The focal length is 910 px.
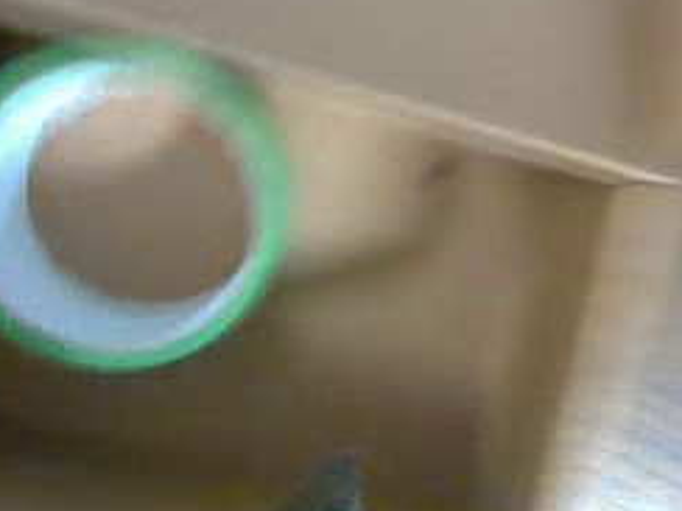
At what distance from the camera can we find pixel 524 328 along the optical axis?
1.063 ft

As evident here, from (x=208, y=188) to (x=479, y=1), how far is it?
119mm

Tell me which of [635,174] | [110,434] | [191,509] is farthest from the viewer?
[110,434]

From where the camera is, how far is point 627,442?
1.119 ft

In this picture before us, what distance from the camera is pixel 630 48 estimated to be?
0.835 feet

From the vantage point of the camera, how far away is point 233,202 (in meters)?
0.32

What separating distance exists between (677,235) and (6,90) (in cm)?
22.7

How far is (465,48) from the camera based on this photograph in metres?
0.24

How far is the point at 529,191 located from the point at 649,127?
0.305ft

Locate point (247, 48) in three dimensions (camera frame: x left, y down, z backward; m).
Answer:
(0.021, -0.050, -0.224)

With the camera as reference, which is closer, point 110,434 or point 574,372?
point 574,372

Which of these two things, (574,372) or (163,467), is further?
(163,467)

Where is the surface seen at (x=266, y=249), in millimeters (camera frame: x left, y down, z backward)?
(21, -2, -288)

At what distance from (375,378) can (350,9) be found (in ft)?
0.48

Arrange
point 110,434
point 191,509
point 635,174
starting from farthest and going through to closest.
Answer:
point 110,434
point 191,509
point 635,174

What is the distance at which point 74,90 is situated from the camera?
30.5 centimetres

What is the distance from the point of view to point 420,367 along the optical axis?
0.34 meters

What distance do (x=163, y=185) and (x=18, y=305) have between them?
6.1 cm

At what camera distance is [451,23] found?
0.24 metres

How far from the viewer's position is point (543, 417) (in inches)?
10.32

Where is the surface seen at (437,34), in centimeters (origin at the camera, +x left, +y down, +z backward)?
(-2.6, -5.9, -23.9)

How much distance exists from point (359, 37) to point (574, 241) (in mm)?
90
